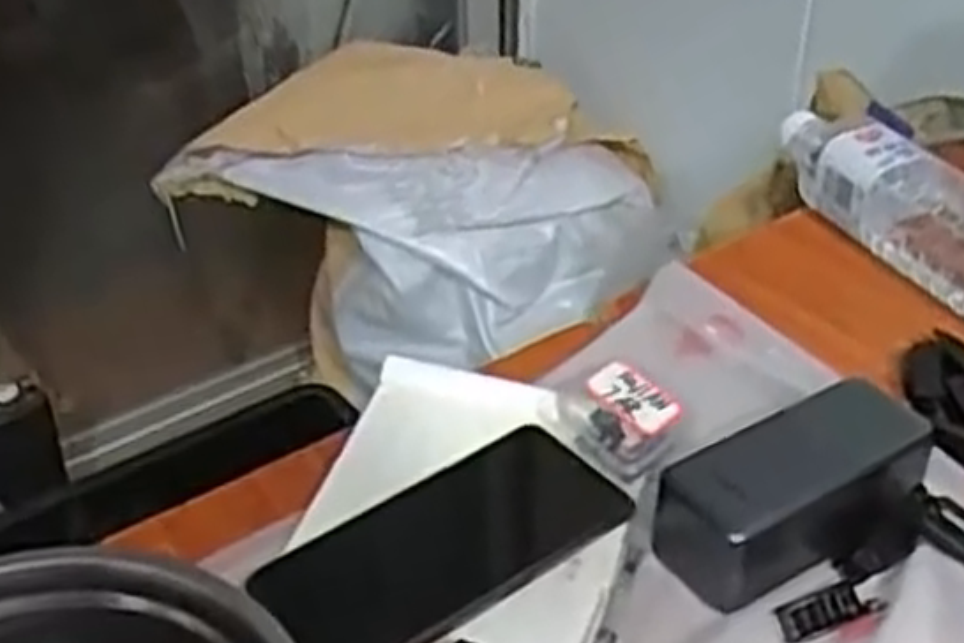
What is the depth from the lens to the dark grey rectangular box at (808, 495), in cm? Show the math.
Edge pixels: (651, 543), (931, 447)
Real span parallel to the image plane ≈ 13.7 cm
Apparent span = √((931 − 651)² + (543 − 447)²) = 296 px
Focal length ≈ 1250 px
Depth = focal length × real span / apparent span = 1250 × 13.7 / 296 = 57.9 cm
